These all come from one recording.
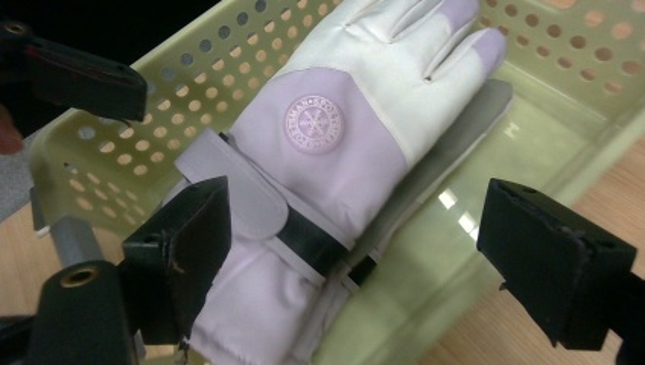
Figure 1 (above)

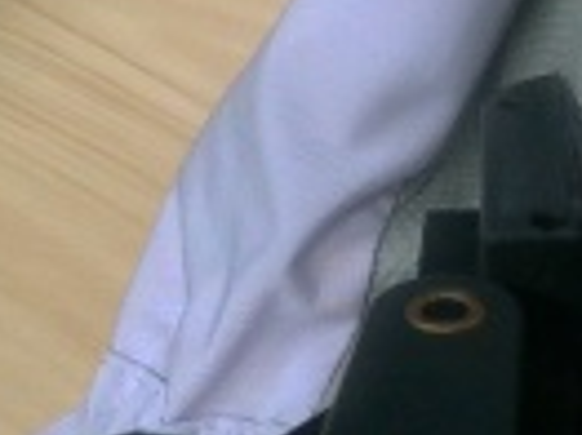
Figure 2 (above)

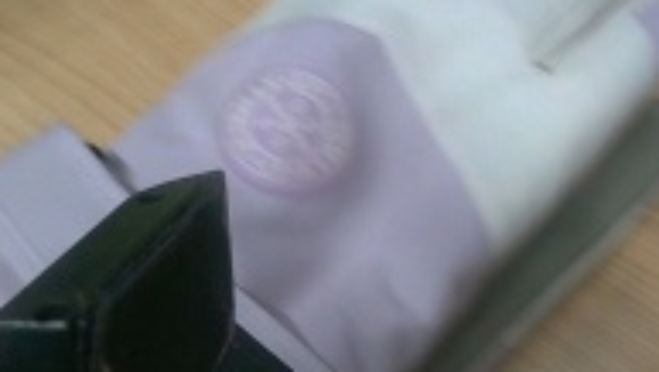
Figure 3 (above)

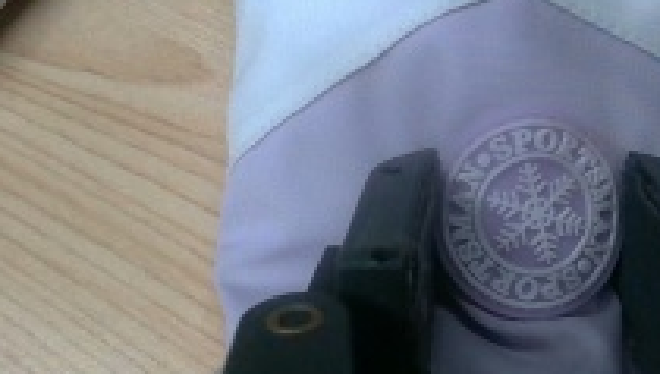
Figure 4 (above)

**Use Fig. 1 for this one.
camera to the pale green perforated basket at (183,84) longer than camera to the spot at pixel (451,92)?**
Yes.

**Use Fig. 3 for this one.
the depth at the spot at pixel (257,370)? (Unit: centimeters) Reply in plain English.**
Roughly 14.5 centimetres from the viewpoint.

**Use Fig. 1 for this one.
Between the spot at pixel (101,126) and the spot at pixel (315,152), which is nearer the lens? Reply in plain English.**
The spot at pixel (315,152) is closest.

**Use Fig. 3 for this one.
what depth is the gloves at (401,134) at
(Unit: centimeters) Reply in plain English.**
17.3 centimetres, roughly.

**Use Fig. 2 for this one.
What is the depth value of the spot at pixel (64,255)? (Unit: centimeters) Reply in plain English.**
Roughly 24.6 centimetres.

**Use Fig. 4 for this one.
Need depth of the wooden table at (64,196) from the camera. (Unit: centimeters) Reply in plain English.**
About 14.9 centimetres.

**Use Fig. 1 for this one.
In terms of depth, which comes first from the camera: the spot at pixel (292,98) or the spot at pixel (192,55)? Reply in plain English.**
The spot at pixel (292,98), by the look of it.

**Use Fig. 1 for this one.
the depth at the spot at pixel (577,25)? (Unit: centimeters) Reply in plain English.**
The depth is 18.9 centimetres.

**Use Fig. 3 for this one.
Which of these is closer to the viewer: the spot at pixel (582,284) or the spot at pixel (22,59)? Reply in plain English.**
That's the spot at pixel (582,284).

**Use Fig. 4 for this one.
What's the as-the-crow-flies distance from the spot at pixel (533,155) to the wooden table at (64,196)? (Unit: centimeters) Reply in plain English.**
roughly 10.2 centimetres

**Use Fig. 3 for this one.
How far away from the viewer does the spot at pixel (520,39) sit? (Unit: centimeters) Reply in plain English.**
About 18.3 centimetres.

